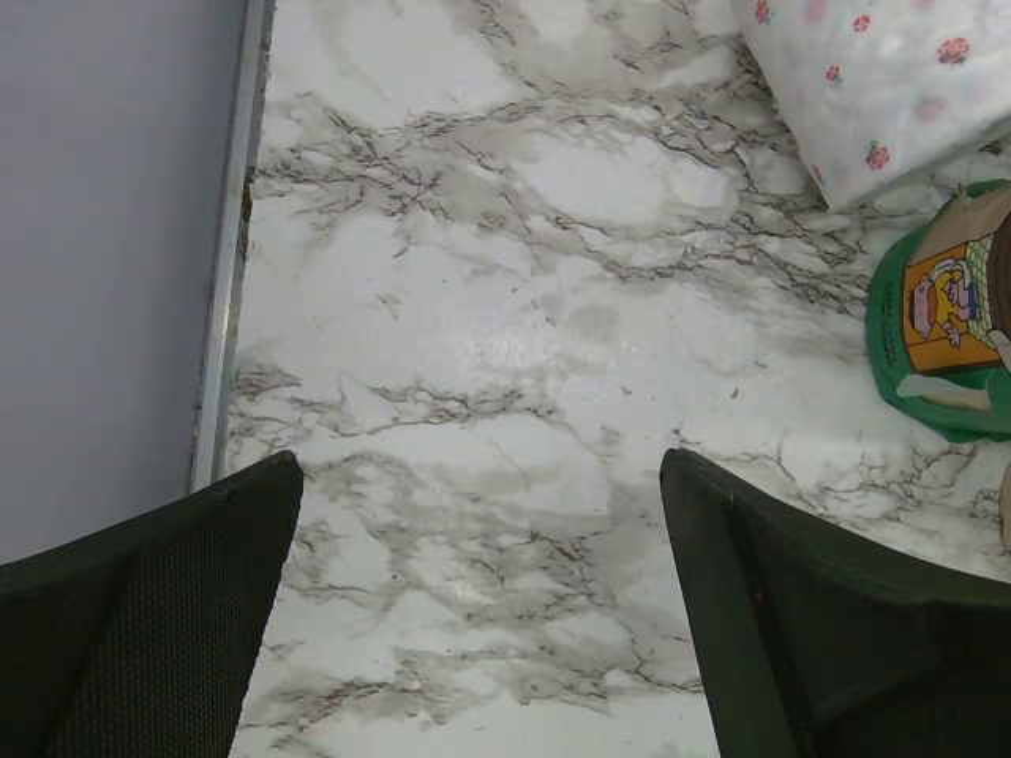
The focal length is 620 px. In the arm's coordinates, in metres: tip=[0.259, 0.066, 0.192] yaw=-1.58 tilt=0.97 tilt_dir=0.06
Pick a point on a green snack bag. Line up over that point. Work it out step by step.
Green snack bag: at (939, 303)
Where the gripper would land: (530, 452)
Offset right in the image ≈ 0.170 m
Offset up in the image ≈ 0.059 m
Image right, in the arm's axes = (cos(yaw), sin(yaw)) = (cos(-1.58), sin(-1.58)) = (-0.009, -1.000)
Image up, in the arm's axes = (-sin(yaw), cos(yaw)) = (1.000, -0.009)
Move = offset right · image right + offset up · image up = 0.170 · (-0.009, -1.000) + 0.059 · (1.000, -0.009) = (0.057, -0.171) m
Target = tip + move = (0.259, 0.066) + (0.057, -0.171) = (0.316, -0.105) m
Distance to move = √(0.057² + (-0.171)²) = 0.180 m
Lined up already (within 0.02 m)? 0.180 ≥ 0.02, so no
